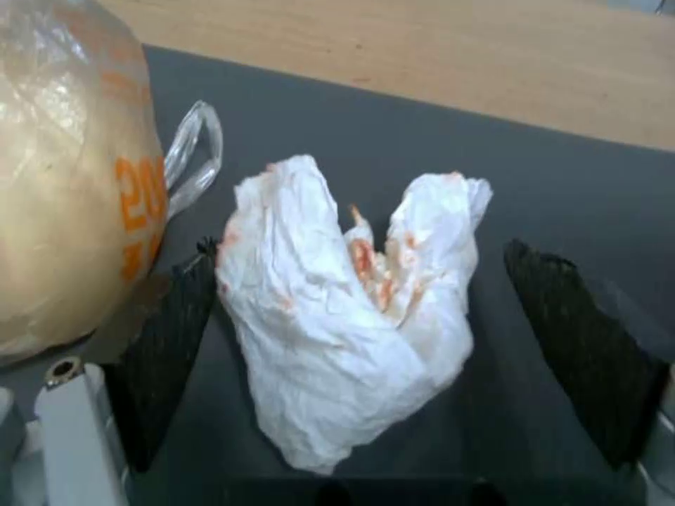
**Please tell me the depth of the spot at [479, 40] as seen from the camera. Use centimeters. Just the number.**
25.7

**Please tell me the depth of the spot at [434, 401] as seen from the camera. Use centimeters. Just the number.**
10.0

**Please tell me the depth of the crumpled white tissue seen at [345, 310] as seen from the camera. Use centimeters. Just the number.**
7.8

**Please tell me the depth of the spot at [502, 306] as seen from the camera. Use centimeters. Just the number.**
12.0

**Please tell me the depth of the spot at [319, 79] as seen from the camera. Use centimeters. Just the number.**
19.3

